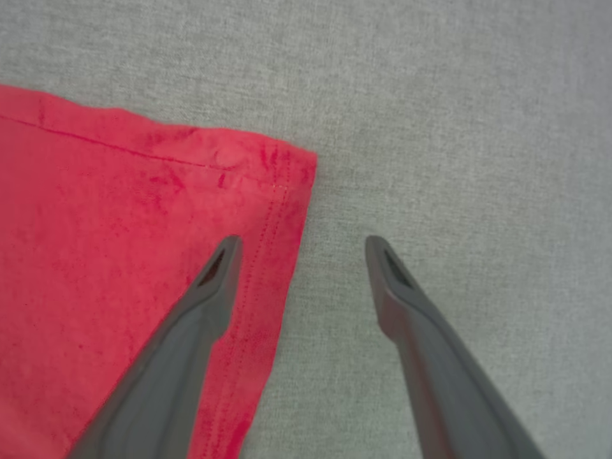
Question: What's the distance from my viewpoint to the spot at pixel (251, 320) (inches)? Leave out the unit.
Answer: 5.3

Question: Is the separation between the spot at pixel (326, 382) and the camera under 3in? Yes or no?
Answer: No.

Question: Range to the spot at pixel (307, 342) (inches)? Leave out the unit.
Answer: 5.6

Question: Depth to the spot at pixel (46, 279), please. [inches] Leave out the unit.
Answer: 4.6

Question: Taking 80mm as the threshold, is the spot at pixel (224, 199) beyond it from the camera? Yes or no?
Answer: Yes.

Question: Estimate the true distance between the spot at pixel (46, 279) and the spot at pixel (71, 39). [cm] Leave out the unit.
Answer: 9.7

